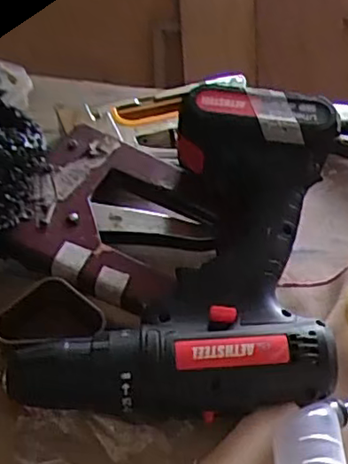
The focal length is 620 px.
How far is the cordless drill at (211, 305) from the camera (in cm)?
38.5
